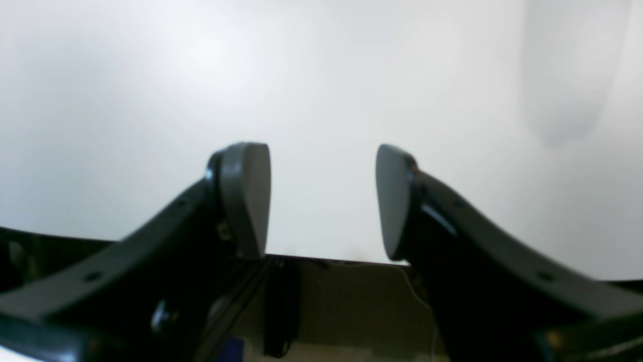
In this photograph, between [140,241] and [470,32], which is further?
[470,32]

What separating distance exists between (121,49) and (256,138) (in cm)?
12.3

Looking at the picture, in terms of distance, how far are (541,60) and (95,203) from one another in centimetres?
35.5

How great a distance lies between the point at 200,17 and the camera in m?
0.21

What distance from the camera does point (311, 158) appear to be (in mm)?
207

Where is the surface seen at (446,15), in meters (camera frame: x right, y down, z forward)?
(0.094, -0.125, 0.206)

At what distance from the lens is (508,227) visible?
8.12 inches

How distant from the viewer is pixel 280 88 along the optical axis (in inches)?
8.13

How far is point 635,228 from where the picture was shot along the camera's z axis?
0.680 ft

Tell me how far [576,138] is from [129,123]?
1.111ft

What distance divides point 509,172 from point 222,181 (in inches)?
8.35

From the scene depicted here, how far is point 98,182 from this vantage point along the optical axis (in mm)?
207

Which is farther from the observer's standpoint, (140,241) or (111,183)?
(111,183)

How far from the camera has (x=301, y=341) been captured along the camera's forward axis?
924 millimetres

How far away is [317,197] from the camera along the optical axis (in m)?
0.21

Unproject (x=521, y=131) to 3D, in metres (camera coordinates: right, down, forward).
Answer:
(0.150, -0.038, 0.207)

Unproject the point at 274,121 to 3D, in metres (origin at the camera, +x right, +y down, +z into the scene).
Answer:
(-0.036, -0.045, 0.207)

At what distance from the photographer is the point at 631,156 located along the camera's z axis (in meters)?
0.21

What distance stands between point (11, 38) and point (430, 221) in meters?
0.32

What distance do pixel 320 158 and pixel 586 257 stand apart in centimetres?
21.5
